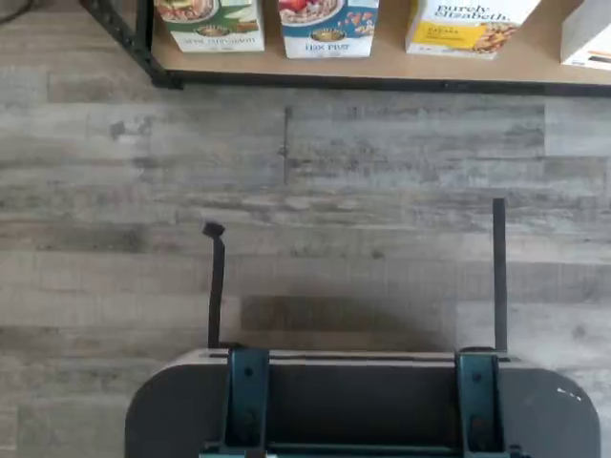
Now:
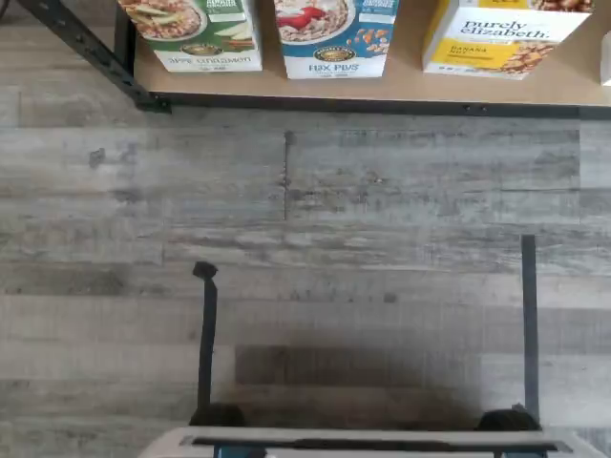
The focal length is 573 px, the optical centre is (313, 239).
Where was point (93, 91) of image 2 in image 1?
[113, 70]
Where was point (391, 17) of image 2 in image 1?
[376, 2]
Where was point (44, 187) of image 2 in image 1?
[70, 156]
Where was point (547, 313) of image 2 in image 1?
[515, 267]
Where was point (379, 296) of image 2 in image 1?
[368, 252]
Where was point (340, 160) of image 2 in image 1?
[333, 132]
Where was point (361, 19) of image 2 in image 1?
[350, 4]
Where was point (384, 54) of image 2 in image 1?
[370, 35]
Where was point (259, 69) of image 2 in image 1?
[261, 49]
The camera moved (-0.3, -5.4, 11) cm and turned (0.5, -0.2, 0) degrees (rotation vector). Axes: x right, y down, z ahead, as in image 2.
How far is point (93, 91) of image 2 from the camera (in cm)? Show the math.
Same point in image 1: (113, 70)
Lens distortion: small
Without the rotation = (113, 70) rotated by (-0.5, 0.2, 0) degrees = (116, 76)
Disparity in x = 116 - 93 = 23 px
Pixels from centre = 116 - 313 = -197 px
Depth = (focal length × move right - pixels from centre × move ahead) / disparity = (573 × (-0.3) - (-197) × 11) / 23 = (-171.9 - (-2167)) / 23 = 1995.1 / 23 = 86.7 cm
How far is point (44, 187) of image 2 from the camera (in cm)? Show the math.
Same point in image 1: (70, 156)
Lens distortion: small
Without the rotation = (70, 156) rotated by (-0.5, 0.2, 0) degrees = (73, 161)
Disparity in x = 73 - 44 = 29 px
Pixels from centre = 73 - 313 = -240 px
Depth = (focal length × move right - pixels from centre × move ahead) / disparity = (573 × (-0.3) - (-240) × 11) / 29 = (-171.9 - (-2640)) / 29 = 2468.1 / 29 = 85.1 cm
